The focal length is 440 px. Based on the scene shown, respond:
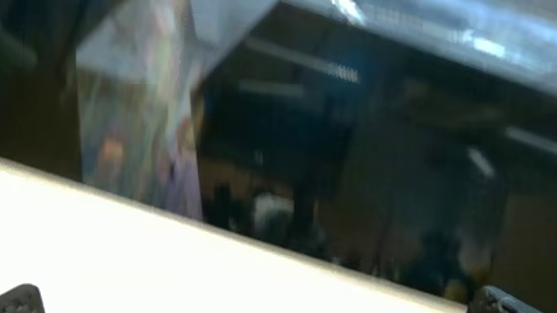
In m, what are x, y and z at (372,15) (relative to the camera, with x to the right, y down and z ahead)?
(0.168, -0.255, 0.805)

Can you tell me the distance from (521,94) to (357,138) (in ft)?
1.073

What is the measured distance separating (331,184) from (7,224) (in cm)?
52.9

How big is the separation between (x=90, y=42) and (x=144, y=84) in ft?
0.383

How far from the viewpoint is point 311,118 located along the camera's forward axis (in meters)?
0.776

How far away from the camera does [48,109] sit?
2.340ft

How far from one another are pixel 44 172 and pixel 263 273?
1.292 feet

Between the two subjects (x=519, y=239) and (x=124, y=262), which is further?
(x=519, y=239)

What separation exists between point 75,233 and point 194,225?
186 mm

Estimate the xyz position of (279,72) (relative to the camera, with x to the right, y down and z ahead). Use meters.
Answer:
(0.001, -0.147, 0.772)

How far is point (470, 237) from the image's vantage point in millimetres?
801

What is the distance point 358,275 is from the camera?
74.2cm

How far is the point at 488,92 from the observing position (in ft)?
2.720

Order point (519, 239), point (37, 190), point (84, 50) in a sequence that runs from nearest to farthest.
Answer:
point (37, 190)
point (84, 50)
point (519, 239)

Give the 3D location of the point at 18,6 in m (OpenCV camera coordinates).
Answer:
(-0.442, -0.256, 0.716)

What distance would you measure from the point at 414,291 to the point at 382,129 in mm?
282

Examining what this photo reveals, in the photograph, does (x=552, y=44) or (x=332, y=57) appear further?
(x=552, y=44)

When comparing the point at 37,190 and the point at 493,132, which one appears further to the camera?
the point at 493,132

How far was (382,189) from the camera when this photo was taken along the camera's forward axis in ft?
2.577

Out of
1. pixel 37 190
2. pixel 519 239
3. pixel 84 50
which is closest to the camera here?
pixel 37 190

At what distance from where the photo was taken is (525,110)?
0.837 meters

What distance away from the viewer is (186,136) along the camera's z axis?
74.3 cm

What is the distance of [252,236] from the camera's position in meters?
0.747
